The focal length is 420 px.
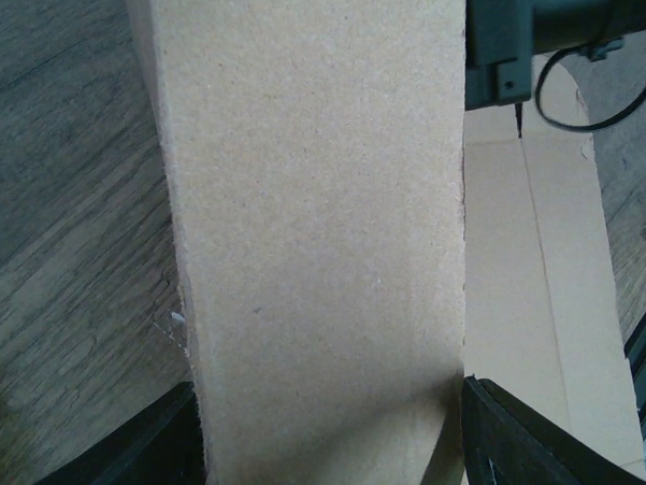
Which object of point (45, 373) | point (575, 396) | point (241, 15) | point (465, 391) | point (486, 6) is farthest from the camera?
point (575, 396)

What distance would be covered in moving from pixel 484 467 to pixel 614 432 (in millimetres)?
323

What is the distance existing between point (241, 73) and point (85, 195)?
0.184 m

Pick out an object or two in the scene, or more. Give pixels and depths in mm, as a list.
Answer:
- cardboard strip (318, 238): 77 mm

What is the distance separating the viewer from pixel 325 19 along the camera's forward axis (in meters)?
0.073

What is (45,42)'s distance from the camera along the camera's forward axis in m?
0.217

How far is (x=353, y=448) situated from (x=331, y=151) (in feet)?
0.190

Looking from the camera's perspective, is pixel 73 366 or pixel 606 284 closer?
pixel 73 366

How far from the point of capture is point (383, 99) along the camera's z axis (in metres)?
0.078

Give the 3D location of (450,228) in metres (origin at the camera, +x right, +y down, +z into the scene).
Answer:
(0.026, -0.003, 0.086)

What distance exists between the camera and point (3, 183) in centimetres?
20.7

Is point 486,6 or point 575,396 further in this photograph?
point 575,396

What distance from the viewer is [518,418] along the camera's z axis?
0.069 metres

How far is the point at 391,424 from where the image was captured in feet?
0.274

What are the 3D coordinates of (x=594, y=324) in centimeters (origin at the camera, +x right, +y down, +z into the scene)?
(21.1, 6.3, 31.7)

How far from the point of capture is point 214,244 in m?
0.072

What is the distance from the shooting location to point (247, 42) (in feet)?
0.228

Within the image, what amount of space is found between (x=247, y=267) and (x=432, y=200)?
38mm
